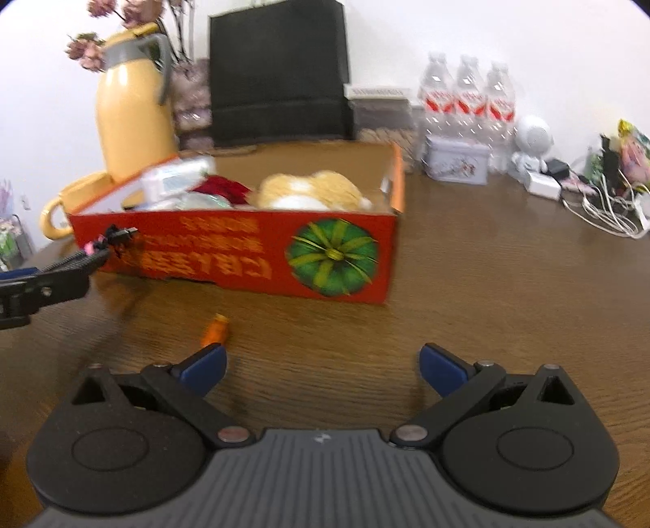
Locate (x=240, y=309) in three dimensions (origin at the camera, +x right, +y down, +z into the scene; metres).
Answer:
(-0.061, 0.027, 0.214)

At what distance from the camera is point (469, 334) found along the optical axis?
0.600ft

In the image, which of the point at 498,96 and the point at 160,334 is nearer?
the point at 160,334

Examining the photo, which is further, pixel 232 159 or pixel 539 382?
pixel 232 159

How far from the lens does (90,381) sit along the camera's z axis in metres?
0.065

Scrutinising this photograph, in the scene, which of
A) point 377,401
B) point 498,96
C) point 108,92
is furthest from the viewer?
point 498,96

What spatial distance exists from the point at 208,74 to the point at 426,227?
481mm

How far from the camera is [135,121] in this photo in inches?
14.54

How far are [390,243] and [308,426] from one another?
0.372 ft

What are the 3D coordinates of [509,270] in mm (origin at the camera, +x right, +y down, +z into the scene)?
(168, -1, 239)

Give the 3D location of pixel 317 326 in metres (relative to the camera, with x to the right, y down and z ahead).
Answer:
(-0.005, 0.036, 0.198)

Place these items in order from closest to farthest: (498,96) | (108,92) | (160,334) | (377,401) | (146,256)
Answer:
1. (377,401)
2. (160,334)
3. (146,256)
4. (108,92)
5. (498,96)

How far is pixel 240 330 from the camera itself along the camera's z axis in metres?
0.196

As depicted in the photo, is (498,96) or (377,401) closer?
(377,401)

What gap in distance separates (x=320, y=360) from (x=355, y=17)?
1.975 feet

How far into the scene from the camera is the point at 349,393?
15.3cm

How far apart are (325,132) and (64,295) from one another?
451 millimetres

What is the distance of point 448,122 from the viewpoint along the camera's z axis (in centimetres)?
47.1

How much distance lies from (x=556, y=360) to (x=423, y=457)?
174mm

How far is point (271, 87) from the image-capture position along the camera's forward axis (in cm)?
45.0

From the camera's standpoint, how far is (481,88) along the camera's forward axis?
0.434m

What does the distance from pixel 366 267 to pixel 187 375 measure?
13.0 cm

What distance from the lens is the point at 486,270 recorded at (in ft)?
0.795
